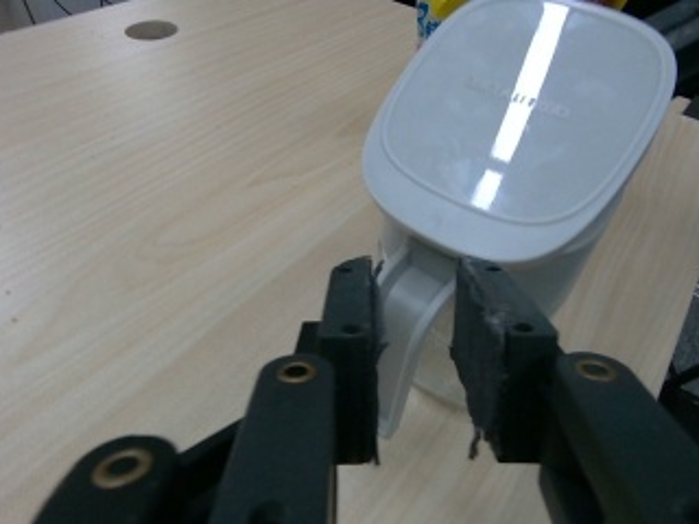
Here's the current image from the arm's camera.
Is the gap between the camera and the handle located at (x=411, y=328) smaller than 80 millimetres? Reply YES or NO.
NO
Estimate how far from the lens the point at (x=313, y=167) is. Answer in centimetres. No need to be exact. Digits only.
33
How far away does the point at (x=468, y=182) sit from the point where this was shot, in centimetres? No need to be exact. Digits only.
14
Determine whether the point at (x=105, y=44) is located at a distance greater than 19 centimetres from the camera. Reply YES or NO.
YES
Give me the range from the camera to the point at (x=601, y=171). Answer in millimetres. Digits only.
127
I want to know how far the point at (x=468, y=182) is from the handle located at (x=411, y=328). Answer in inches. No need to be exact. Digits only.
2
